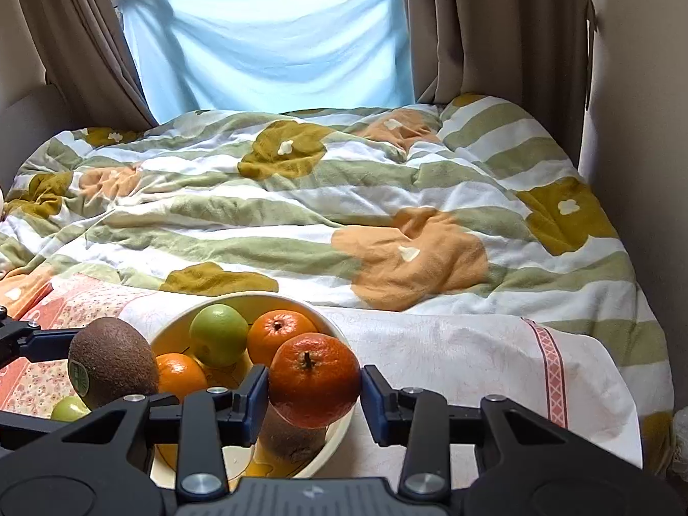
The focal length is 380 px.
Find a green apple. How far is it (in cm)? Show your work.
Position in the image: (219, 330)
Opposite edges: (219, 304), (219, 367)
Apparent span = 367 - 304 = 63 px
True span ≈ 5.4 cm
Distance from the camera = focal length * true span / apparent span = 380 * 5.4 / 63 = 32.6 cm
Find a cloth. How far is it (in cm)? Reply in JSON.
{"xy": [69, 12], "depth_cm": 100.3}
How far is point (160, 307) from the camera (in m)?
0.418
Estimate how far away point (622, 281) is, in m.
0.459
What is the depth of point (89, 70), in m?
1.220
